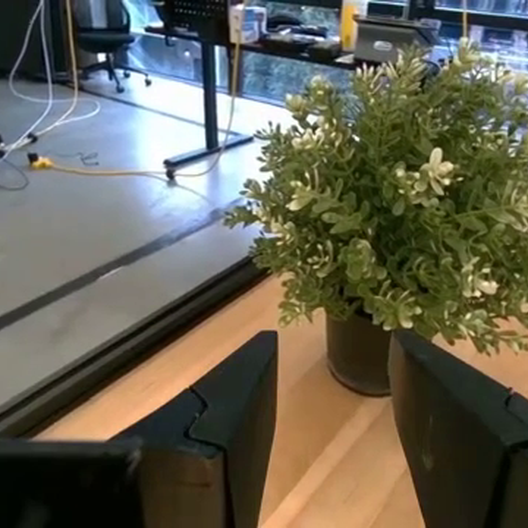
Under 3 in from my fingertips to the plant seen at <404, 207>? no
